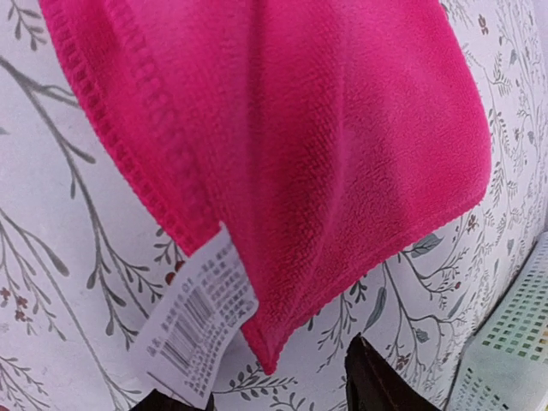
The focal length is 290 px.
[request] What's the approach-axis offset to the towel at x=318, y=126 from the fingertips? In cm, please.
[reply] Around 2.4 centimeters to go.
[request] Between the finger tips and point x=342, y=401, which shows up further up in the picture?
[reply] The finger tips are further up in the picture.
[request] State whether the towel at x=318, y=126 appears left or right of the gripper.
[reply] Right!
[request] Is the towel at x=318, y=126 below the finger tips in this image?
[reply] No.
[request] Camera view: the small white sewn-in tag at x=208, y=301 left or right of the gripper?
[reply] Left, judging by the image.
